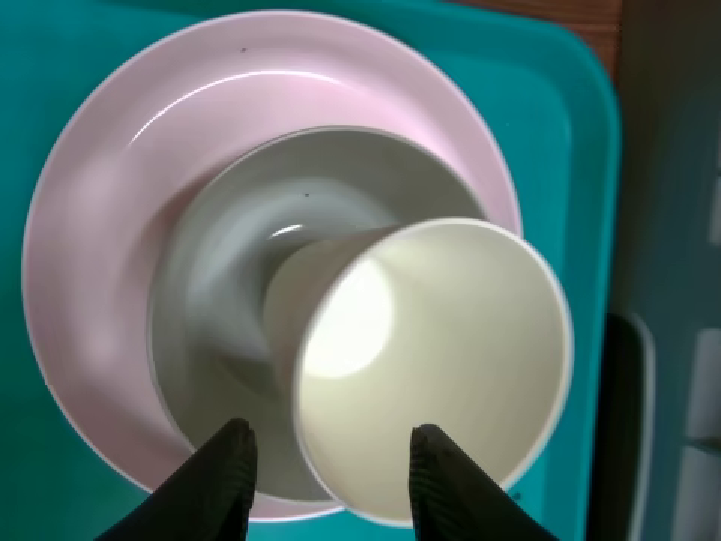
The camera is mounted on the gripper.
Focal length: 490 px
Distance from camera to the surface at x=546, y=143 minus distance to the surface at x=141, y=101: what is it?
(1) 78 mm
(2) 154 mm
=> 1
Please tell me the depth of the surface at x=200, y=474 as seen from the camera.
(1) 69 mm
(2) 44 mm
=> 1
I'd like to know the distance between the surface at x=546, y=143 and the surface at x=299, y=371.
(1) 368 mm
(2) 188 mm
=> 2
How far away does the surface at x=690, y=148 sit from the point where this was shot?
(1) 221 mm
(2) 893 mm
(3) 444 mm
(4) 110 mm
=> 1
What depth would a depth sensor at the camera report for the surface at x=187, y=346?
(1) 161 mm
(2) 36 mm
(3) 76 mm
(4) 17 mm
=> 1
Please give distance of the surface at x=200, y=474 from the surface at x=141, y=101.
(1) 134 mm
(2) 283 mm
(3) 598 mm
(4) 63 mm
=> 1
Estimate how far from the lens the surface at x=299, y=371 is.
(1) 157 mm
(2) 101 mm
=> 2
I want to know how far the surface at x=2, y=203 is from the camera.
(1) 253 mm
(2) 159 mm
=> 2
